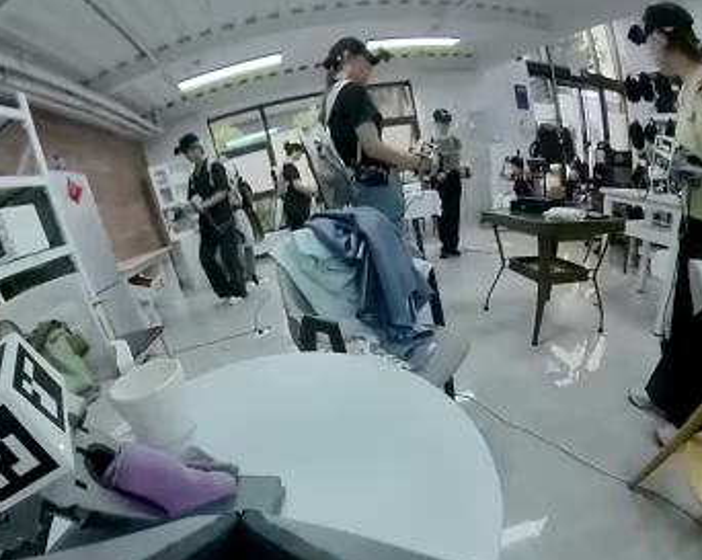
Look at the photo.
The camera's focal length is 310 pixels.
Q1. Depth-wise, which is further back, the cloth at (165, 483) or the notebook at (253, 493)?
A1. notebook

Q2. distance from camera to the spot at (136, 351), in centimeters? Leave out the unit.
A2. 125.9

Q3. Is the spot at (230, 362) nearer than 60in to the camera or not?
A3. nope

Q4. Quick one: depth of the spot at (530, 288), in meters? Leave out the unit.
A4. 2.592

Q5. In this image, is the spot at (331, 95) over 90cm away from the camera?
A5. yep

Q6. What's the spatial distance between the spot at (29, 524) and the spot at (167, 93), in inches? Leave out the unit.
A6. 202.3

